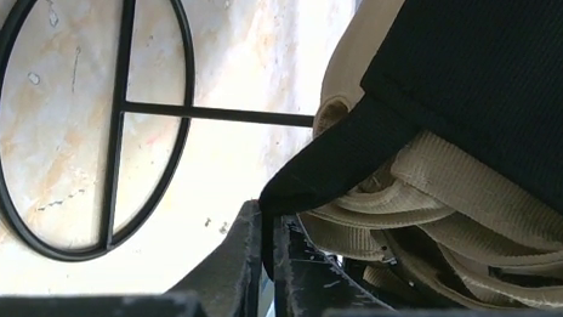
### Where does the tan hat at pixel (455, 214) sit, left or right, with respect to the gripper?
right

